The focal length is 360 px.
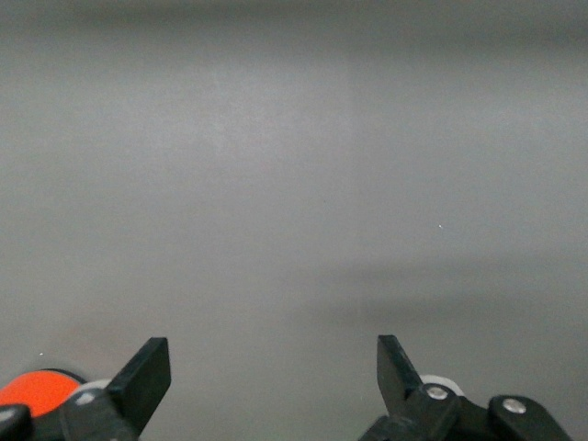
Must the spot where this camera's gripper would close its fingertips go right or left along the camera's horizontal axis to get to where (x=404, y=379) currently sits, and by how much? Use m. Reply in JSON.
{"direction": "right", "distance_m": 0.045}

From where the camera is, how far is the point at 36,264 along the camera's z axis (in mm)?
601

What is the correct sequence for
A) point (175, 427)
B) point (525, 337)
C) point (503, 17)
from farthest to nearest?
1. point (175, 427)
2. point (525, 337)
3. point (503, 17)

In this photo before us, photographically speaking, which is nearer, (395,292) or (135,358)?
(135,358)

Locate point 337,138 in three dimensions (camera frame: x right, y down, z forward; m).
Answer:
(0.064, -0.135, 0.559)

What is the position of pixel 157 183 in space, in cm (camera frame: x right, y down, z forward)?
(-22.6, -6.7, 57.6)

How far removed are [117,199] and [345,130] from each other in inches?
15.26

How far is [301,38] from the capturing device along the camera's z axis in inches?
21.33

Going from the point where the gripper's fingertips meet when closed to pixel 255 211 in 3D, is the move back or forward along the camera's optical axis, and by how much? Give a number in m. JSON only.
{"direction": "forward", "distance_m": 0.413}

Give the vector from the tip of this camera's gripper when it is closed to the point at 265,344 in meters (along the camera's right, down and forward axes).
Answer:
(-0.042, 0.143, 0.440)

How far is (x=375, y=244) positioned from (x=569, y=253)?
1.027 feet

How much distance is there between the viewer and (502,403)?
99 millimetres

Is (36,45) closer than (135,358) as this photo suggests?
No

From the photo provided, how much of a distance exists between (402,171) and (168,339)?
1.581 ft

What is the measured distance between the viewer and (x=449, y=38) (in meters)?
0.535

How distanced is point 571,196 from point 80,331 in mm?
845

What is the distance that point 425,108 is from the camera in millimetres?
549

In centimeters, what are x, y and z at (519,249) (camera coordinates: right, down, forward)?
(36.0, 4.0, 57.1)

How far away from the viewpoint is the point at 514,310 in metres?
0.583

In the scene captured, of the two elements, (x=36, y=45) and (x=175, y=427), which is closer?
(x=36, y=45)

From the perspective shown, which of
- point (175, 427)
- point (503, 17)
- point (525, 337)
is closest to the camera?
point (503, 17)

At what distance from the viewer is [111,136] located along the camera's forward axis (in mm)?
569

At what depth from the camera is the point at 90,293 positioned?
60.4 cm

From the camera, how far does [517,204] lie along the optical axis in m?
0.563

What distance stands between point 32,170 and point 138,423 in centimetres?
61.7

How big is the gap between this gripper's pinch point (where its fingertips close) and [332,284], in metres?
0.430

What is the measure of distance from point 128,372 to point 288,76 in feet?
1.686
